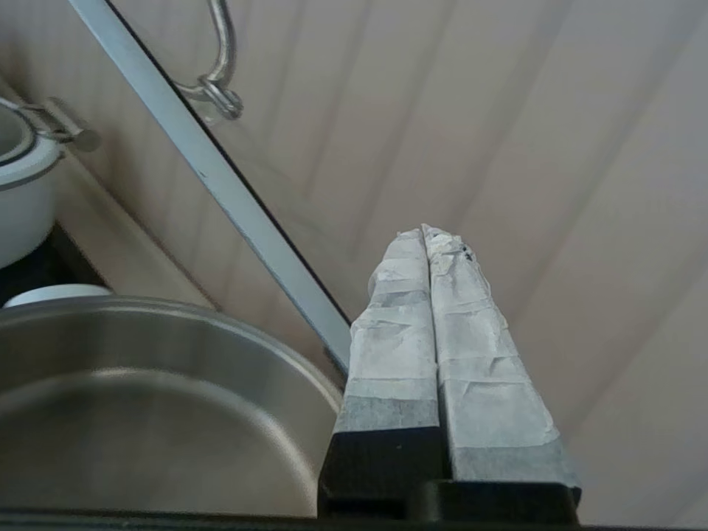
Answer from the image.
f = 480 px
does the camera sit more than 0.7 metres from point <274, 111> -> no
